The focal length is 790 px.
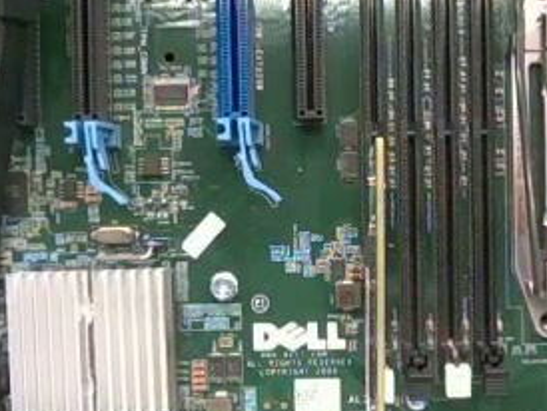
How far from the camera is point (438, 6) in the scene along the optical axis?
222 mm

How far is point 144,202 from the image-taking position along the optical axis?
230 millimetres

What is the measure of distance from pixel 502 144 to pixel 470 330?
54 millimetres

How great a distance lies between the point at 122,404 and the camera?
221 mm

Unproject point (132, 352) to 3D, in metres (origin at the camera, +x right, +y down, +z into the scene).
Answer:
(-0.039, 0.041, 0.222)

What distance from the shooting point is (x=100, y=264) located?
23.0 cm

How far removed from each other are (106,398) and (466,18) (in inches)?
5.78

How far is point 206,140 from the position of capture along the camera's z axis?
0.229 metres

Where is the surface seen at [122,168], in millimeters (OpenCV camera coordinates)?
(-43, -10, 231)

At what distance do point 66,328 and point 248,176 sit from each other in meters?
0.067

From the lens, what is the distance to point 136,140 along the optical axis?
0.230 metres

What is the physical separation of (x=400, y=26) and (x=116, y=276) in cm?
10.6

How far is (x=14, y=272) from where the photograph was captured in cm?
23.2

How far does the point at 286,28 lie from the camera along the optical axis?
0.746ft

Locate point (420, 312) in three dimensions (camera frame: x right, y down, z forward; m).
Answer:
(0.041, 0.030, 0.218)

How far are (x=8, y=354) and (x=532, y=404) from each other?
0.497ft

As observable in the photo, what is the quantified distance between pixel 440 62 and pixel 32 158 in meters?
0.119

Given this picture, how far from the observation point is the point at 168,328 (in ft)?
0.732
